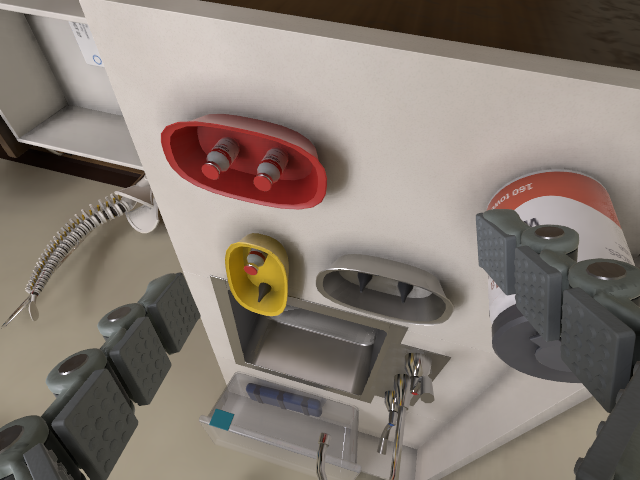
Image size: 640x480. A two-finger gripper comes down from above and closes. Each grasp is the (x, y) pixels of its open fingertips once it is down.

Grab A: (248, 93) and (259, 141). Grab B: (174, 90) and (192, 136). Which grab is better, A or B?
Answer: A

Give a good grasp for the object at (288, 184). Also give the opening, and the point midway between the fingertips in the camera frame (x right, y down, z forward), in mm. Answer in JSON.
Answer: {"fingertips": [[240, 92], [246, 139]], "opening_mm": 55, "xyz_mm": [-82, -131, 396]}

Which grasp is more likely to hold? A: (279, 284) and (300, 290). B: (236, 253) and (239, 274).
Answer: A

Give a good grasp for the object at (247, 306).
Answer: [[221, 261], [254, 268]]

